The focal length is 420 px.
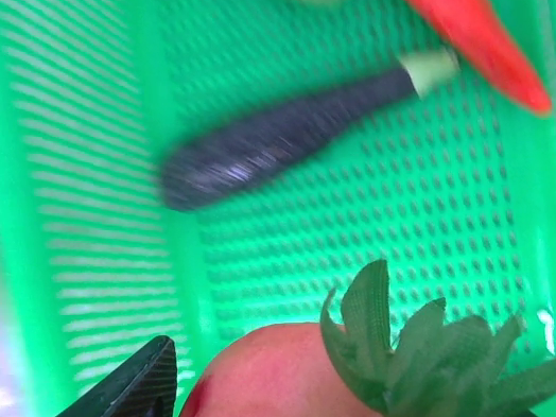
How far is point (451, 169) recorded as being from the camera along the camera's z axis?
0.21 metres

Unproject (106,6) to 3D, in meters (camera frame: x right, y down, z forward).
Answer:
(-0.091, -0.107, 0.218)

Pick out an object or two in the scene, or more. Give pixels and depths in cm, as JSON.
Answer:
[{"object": "dark vegetable", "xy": [280, 141], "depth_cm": 20.0}, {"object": "carrot", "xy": [461, 14], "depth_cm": 18.7}, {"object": "red fruit", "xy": [259, 397], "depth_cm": 8.1}]

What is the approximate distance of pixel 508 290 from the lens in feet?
0.70

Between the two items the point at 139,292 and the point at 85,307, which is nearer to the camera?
the point at 85,307

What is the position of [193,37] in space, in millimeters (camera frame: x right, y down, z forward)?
(-49, -98, 238)

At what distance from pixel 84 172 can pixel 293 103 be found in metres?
0.10

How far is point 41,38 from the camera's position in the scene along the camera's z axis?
0.599 feet

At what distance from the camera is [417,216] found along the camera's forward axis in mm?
220

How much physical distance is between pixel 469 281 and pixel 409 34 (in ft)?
0.44

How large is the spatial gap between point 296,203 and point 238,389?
156mm

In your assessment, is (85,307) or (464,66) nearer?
(85,307)

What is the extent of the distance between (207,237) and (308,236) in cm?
6.0

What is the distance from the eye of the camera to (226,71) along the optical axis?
236 millimetres

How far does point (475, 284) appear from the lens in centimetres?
21.7

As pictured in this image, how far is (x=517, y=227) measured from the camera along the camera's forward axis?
8.26 inches

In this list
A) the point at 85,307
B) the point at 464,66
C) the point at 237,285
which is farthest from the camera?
the point at 237,285

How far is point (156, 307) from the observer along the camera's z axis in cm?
22.3
